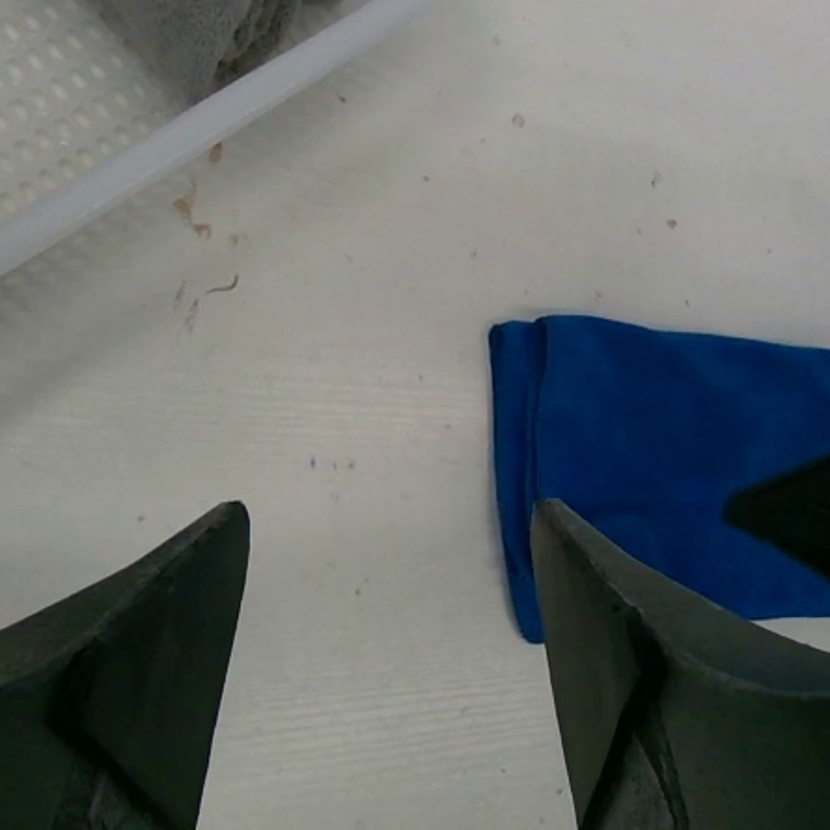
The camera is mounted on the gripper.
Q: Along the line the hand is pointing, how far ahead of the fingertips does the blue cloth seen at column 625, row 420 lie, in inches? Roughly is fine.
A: 6 inches
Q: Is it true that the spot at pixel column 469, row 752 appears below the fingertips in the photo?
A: Yes
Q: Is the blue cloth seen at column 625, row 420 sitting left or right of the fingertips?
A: Right
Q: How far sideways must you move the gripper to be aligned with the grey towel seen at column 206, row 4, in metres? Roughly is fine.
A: 0.07 metres to the left
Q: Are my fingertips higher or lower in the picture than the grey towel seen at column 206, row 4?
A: Lower
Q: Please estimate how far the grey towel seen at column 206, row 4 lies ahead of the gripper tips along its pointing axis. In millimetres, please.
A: 196 millimetres
